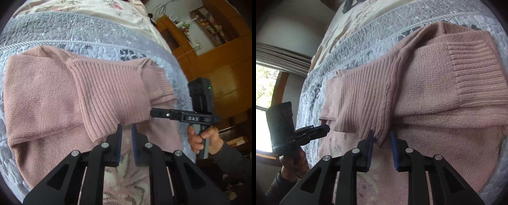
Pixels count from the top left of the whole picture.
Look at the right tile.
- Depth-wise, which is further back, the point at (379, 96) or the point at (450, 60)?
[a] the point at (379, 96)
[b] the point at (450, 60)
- a
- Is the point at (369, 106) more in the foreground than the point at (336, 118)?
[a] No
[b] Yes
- b
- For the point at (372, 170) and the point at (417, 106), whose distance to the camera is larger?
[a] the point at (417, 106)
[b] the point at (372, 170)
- b
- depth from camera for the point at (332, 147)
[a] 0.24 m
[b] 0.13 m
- a
